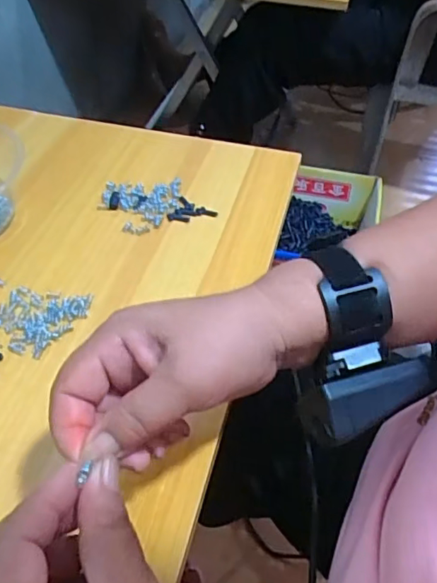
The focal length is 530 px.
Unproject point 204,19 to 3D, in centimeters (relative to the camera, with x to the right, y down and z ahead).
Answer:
(-4.7, -87.2, 164.0)

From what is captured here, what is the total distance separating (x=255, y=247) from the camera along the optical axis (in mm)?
440

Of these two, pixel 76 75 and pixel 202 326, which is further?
pixel 76 75

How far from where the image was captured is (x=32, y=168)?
514mm

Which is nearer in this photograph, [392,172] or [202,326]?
[202,326]

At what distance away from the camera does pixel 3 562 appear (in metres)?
0.20

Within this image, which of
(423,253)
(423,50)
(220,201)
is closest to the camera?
(423,253)

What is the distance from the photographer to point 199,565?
737 mm

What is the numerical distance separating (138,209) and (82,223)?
0.05 metres

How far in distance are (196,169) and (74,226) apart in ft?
0.43

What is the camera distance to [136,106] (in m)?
1.56

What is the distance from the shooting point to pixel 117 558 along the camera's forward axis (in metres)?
0.21

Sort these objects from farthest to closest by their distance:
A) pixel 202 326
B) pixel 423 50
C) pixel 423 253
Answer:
pixel 423 50, pixel 423 253, pixel 202 326

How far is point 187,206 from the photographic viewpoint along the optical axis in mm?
474

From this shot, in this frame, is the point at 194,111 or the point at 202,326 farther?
the point at 194,111

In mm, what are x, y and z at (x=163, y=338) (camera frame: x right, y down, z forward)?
(-25, 21, 248)

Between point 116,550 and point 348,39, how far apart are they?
3.309 ft

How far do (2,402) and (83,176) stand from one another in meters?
0.25

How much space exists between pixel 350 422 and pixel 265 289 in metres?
0.08

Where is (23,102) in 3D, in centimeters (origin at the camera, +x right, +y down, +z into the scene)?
(-36.9, -35.9, 99.4)

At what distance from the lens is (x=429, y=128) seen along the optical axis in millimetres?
1425

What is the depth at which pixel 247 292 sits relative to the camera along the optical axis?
27.2 cm

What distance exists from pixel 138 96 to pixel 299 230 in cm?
74.9
